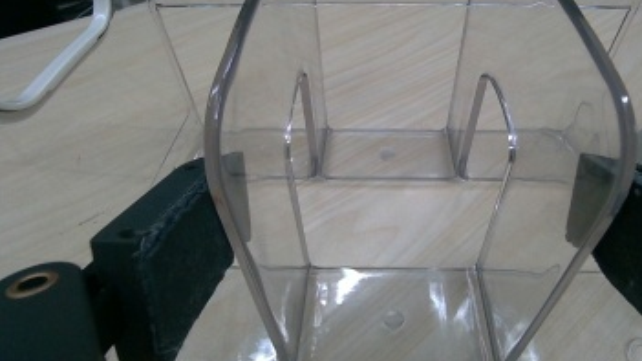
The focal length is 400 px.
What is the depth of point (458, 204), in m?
0.21
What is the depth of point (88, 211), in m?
0.21
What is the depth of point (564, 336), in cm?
16.5
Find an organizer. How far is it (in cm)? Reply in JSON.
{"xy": [417, 96], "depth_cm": 28.5}
